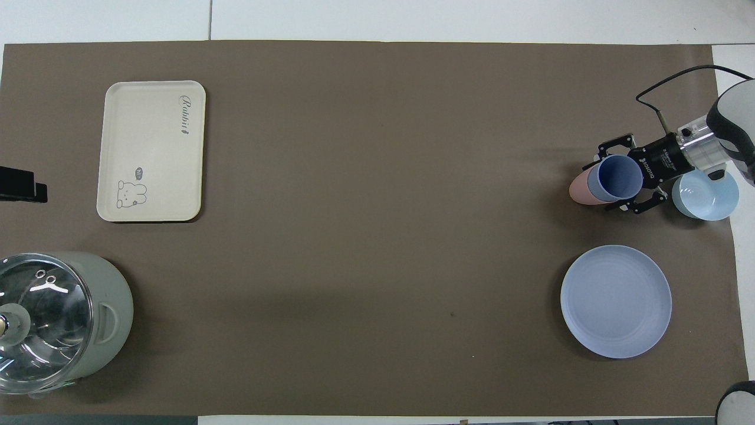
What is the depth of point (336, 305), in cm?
83.8
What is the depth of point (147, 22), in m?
0.910
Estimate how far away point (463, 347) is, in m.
0.827
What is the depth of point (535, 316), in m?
0.837
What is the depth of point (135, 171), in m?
0.866
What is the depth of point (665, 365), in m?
0.817
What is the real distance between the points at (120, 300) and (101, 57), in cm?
54.0
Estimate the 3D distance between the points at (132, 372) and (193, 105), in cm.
56.6
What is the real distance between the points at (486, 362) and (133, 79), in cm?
96.8
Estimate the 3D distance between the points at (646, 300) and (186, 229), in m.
0.967
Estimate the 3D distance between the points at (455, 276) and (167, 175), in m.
0.644
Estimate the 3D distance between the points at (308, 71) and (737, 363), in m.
1.081
